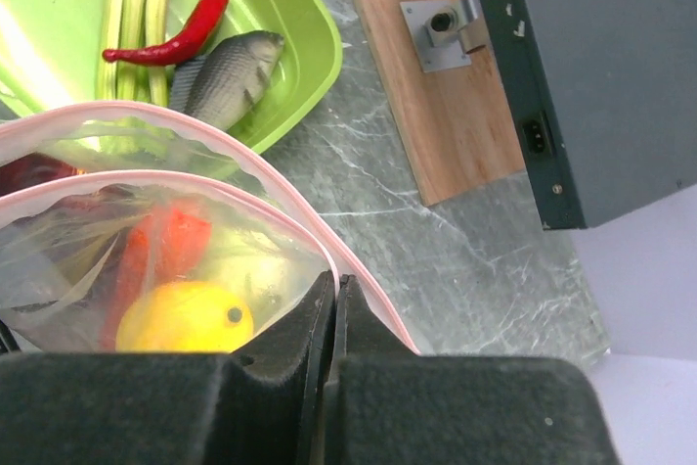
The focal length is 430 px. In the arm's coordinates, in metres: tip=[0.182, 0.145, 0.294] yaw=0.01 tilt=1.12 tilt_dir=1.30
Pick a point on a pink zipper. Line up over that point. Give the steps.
Pink zipper: at (95, 110)
Spot straight below the gripper: (196, 295)
Gap right in the image ≈ -0.079 m
Gap up in the image ≈ 0.054 m
Image right, in the arm's axes = (cos(yaw), sin(yaw)) = (cos(0.01), sin(0.01)) = (1.000, 0.010)
Image up, in the arm's axes = (-sin(yaw), cos(yaw)) = (-0.010, 1.000)
Move = gap right × image right + gap up × image up = -0.079 × (1.000, 0.010) + 0.054 × (-0.010, 1.000) = (-0.080, 0.053) m
Target = tip + move = (0.182, 0.145) + (-0.080, 0.053) = (0.102, 0.198) m
Length of the move = √((-0.080)² + 0.053²) = 0.096 m
Lined up before the move (within 0.02 m)? 0.096 ≥ 0.02, so no
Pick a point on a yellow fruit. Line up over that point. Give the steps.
Yellow fruit: at (190, 317)
Spot straight below the gripper: (196, 295)
Gap right in the image ≈ -0.038 m
Gap up in the image ≈ -0.014 m
Image right, in the arm's axes = (cos(yaw), sin(yaw)) = (cos(0.01), sin(0.01)) = (1.000, 0.010)
Image up, in the arm's axes = (-sin(yaw), cos(yaw)) = (-0.010, 1.000)
Move = gap right × image right + gap up × image up = -0.038 × (1.000, 0.010) + (-0.014) × (-0.010, 1.000) = (-0.038, -0.014) m
Target = tip + move = (0.182, 0.145) + (-0.038, -0.014) = (0.144, 0.131) m
Length of the move = √((-0.038)² + (-0.014)²) = 0.040 m
Lined up before the move (within 0.02 m)? 0.040 ≥ 0.02, so no
